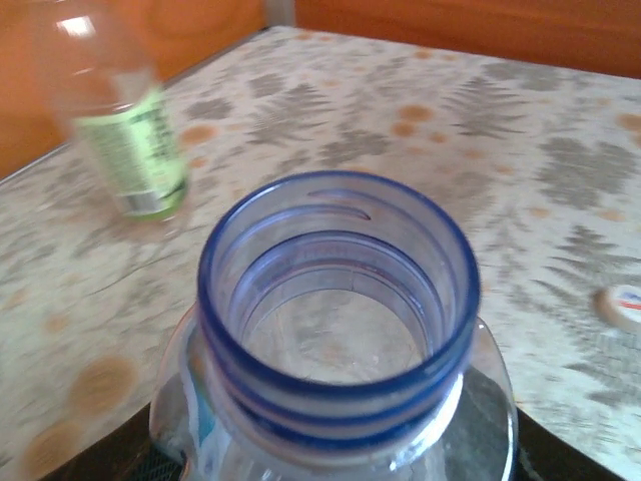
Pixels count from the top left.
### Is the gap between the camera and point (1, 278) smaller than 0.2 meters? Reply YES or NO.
NO

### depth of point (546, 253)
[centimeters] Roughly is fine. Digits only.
30

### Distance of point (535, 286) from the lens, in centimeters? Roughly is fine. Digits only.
28

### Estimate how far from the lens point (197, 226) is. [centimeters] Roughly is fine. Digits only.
34

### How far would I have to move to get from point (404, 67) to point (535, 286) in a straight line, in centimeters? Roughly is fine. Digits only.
39

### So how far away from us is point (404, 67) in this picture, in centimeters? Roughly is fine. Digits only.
55

